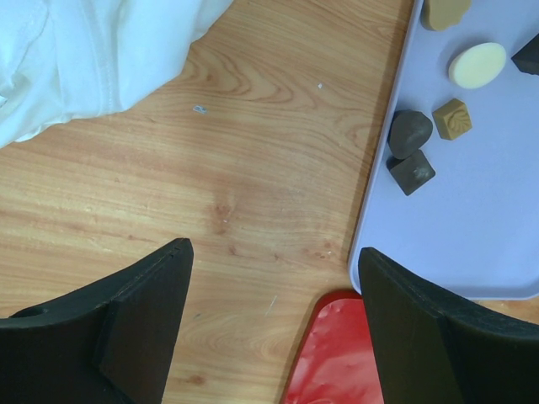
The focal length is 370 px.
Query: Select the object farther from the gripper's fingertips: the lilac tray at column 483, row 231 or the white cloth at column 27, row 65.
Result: The lilac tray.
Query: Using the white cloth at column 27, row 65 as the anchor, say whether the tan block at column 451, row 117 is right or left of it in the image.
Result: Right.
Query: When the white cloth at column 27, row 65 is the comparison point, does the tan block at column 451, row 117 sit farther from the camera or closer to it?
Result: Farther.
